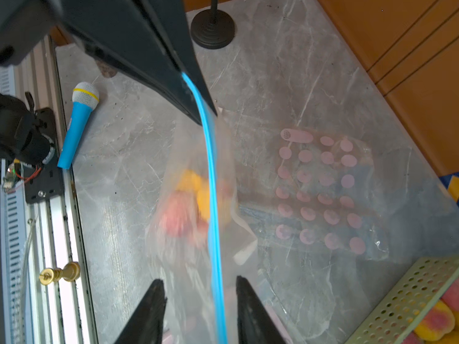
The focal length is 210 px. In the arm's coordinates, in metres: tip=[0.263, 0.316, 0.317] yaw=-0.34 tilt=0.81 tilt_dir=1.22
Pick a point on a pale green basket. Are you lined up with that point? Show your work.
Pale green basket: at (375, 341)
Spot straight below the gripper: (198, 261)
Offset right in the picture: about 0.257 m
Offset up in the picture: about -0.098 m
Picture right, in the arm's axes = (cos(yaw), sin(yaw)) = (cos(-0.34), sin(-0.34)) = (0.943, -0.333)
Picture up, in the arm's axes = (-sin(yaw), cos(yaw)) = (0.333, 0.943)
Move = offset right * picture right + offset up * picture up = 0.257 * (0.943, -0.333) + (-0.098) * (0.333, 0.943) = (0.210, -0.178) m
Target = tip + move = (0.263, 0.316) + (0.210, -0.178) = (0.473, 0.138) m
Length of the move = sqrt(0.210^2 + (-0.178)^2) = 0.275 m
Lined up (within 0.02 m)? 0.275 >= 0.02, so no
